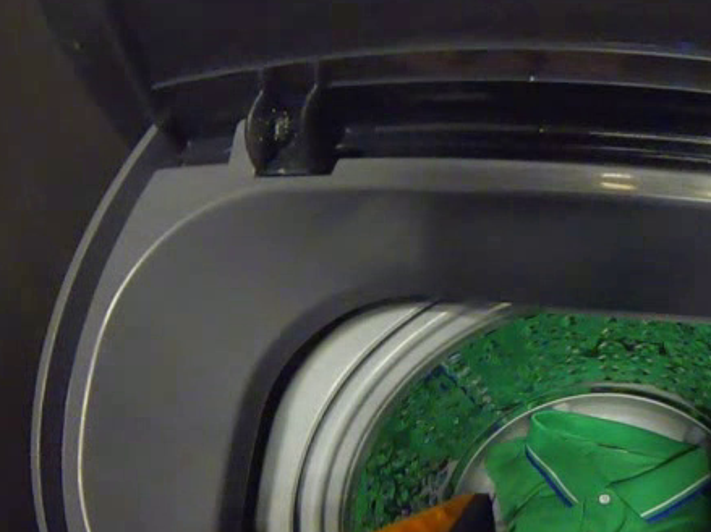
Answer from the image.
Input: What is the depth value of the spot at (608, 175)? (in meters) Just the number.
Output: 0.114
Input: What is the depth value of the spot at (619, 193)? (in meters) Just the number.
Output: 0.112
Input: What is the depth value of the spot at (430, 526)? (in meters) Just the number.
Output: 0.132
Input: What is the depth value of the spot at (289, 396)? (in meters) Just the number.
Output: 0.210
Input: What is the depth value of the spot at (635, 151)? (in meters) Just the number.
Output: 0.132
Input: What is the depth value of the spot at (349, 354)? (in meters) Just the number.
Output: 0.208
